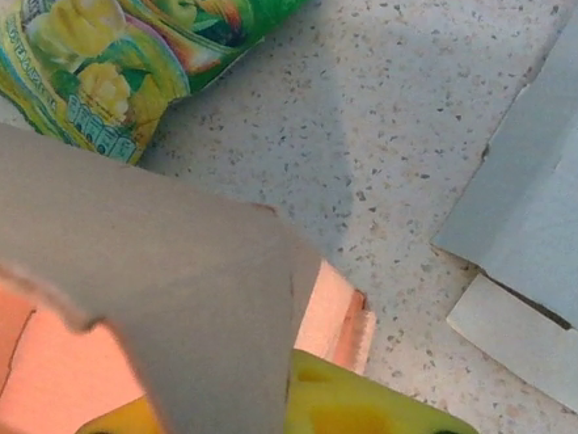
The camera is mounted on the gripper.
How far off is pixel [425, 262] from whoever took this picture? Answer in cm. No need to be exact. 21
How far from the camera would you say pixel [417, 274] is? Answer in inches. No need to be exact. 8
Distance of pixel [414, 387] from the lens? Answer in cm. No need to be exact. 20
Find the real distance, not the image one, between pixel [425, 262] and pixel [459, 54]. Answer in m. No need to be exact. 0.10
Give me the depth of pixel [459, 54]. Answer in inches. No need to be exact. 9
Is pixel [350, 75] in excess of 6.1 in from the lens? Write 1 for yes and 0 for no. 1
